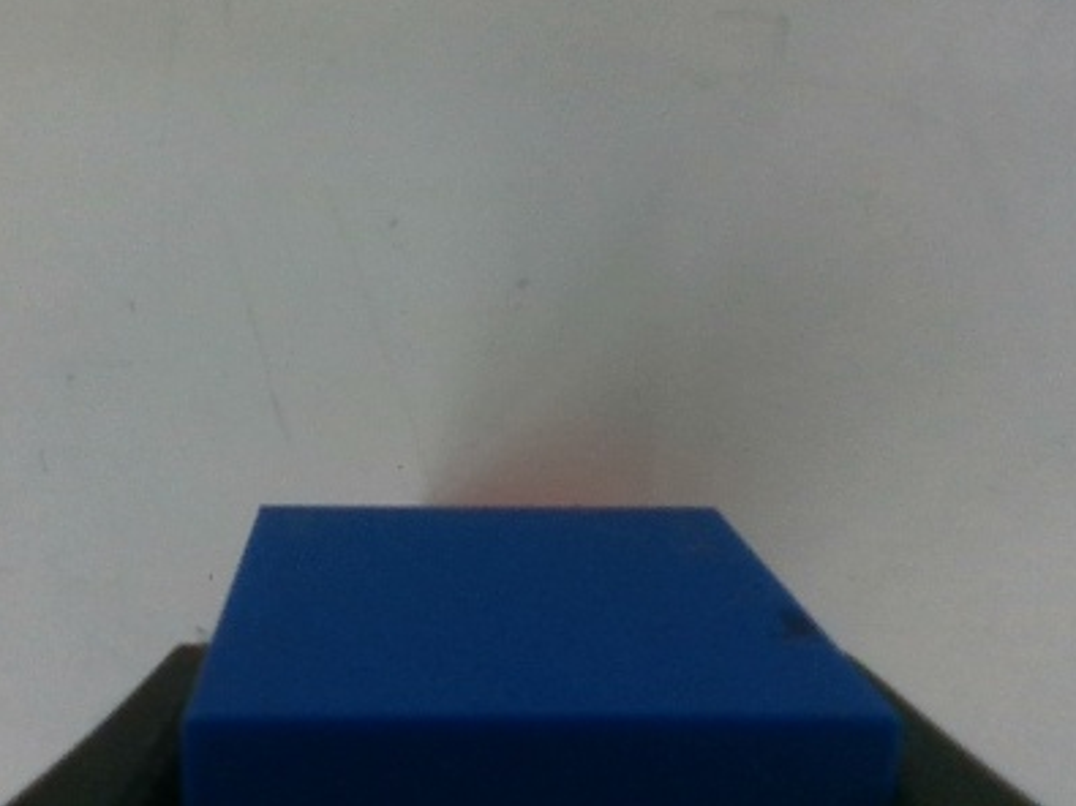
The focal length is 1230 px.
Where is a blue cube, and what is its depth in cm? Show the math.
Pixel: (532, 717)
Edge pixels: (189, 712), (892, 712)
Span in pixels = 892 - 189 = 703 px
True span ≈ 5.9 cm
Depth = focal length * true span / span in pixels = 1230 * 5.9 / 703 = 10.3 cm
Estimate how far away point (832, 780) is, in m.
0.101
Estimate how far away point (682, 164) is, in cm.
25.6
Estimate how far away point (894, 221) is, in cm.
25.6
